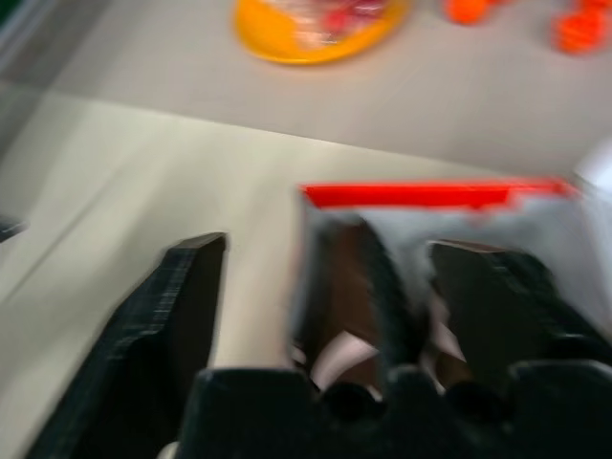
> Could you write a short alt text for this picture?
Blurry close-up of dark gripper fingers reaching over a red-rimmed container on a pale tabletop.
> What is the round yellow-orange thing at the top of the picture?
It looks like a shallow plate or bowl with some pink, red and whitish contents.
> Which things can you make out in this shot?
I can see dark gripper fingers, an open container with a red rim, a yellow-orange dish with something in it, some small orange objects and a pale surface.
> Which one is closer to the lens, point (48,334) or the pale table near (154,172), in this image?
point (48,334)
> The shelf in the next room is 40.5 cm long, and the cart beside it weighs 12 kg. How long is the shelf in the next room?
40.5 cm
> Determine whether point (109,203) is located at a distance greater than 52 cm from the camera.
no
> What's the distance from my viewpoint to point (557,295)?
roughly 6.5 cm
